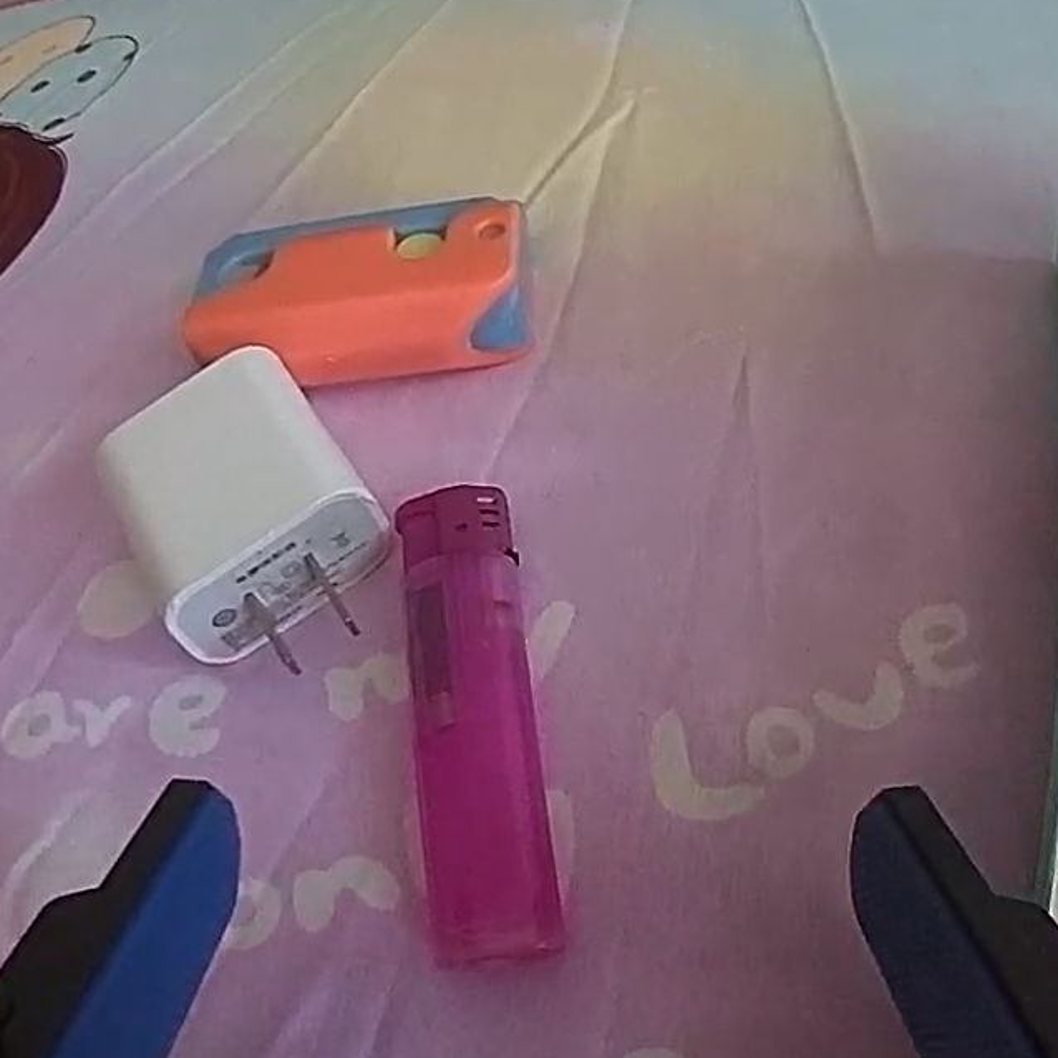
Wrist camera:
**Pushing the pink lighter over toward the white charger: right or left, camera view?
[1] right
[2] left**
2

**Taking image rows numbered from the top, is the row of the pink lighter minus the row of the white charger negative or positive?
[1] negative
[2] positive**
2

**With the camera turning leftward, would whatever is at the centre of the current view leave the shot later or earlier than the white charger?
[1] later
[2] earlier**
2

